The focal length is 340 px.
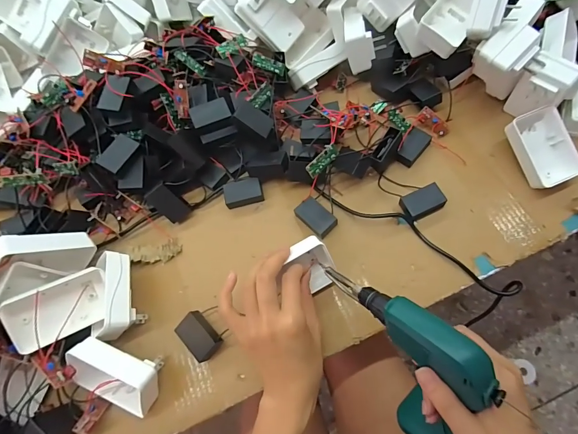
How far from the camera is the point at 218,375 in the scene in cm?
37.9

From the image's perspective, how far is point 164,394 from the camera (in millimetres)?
382

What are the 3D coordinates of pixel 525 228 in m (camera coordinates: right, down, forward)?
(0.278, 0.013, 0.381)

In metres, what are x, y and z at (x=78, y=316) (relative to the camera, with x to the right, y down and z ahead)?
(-0.225, 0.107, 0.388)

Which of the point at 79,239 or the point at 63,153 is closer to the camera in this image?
the point at 79,239

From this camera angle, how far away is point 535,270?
1.001m

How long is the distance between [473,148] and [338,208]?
19.6 cm

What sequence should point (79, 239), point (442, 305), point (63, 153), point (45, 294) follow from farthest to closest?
point (442, 305) > point (63, 153) > point (79, 239) > point (45, 294)

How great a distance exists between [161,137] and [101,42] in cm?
21.0

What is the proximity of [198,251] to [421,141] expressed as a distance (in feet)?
1.045

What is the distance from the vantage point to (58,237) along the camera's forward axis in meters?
0.403

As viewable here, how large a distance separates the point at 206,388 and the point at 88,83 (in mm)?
388

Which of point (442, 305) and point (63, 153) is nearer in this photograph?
point (63, 153)

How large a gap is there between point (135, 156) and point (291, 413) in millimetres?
345

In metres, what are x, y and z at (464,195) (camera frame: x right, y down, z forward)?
(0.218, -0.027, 0.408)

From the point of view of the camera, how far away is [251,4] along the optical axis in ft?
1.496

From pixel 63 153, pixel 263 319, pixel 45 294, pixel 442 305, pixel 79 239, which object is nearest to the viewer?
pixel 263 319

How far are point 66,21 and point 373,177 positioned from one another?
47.1cm

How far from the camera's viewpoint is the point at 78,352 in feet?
1.168

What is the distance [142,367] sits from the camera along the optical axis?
354 mm

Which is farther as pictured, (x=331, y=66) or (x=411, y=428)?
(x=331, y=66)

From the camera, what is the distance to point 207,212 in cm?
45.6

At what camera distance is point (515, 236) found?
37.7 cm
